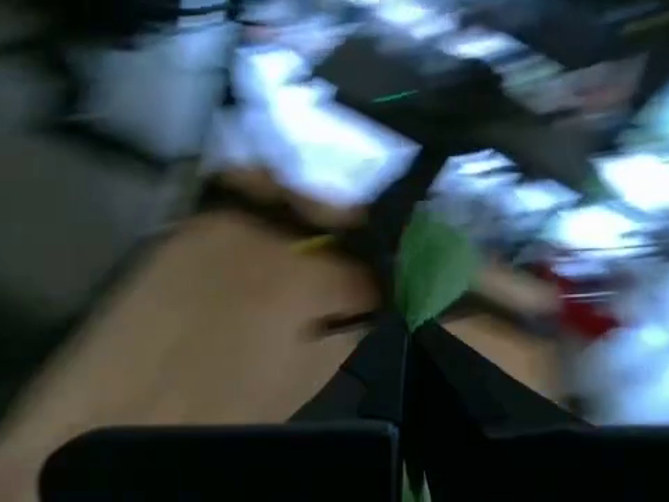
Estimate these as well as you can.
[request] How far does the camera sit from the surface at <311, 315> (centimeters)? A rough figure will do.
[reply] Roughly 73 centimeters
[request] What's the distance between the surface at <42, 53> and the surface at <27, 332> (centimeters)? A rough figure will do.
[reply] Roughly 62 centimeters
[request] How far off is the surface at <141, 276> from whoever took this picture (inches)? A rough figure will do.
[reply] Roughly 26 inches
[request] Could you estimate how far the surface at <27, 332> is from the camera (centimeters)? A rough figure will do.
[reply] Roughly 57 centimeters
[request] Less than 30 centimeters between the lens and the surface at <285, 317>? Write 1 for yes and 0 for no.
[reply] 0
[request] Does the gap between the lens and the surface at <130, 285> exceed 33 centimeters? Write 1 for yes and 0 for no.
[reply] 1
